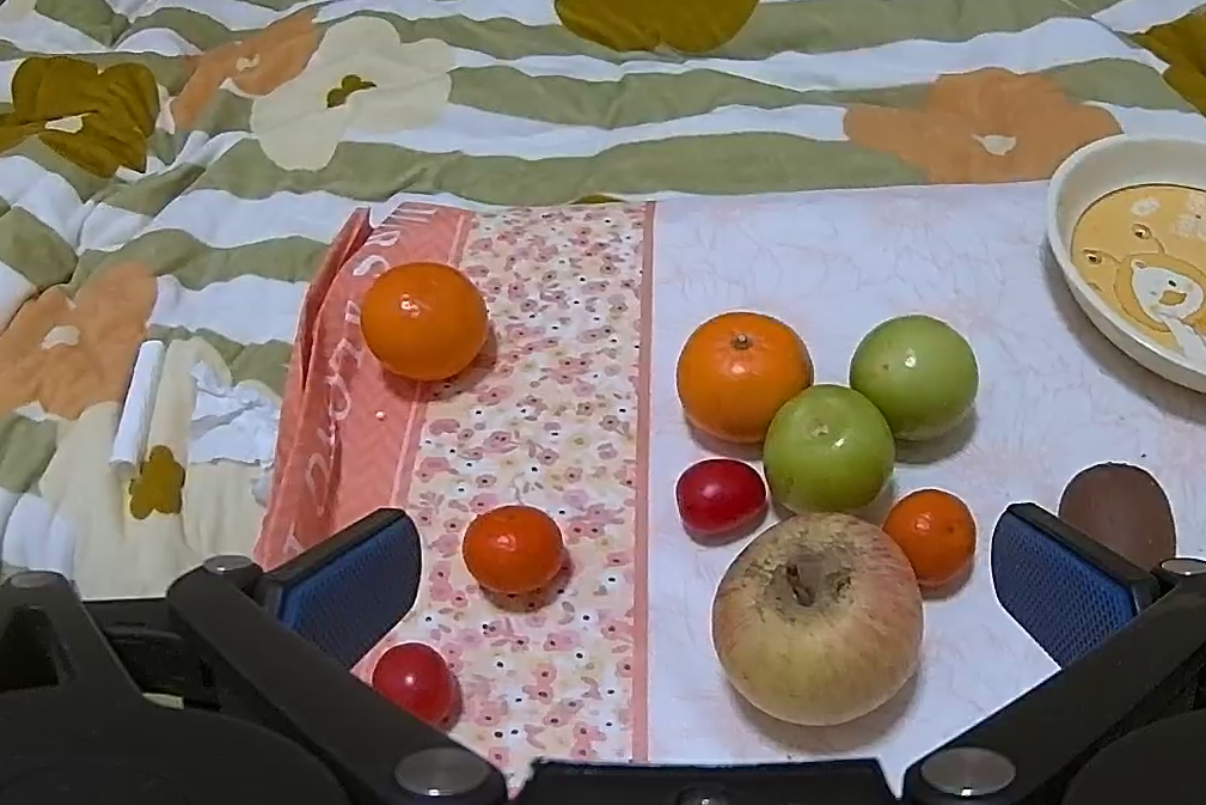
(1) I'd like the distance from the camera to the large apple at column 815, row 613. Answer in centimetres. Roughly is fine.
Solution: 27
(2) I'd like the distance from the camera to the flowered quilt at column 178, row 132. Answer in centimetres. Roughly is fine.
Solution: 97
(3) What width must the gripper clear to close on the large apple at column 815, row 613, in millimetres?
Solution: 69
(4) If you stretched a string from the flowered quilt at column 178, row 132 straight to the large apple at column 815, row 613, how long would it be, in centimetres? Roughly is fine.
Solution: 104
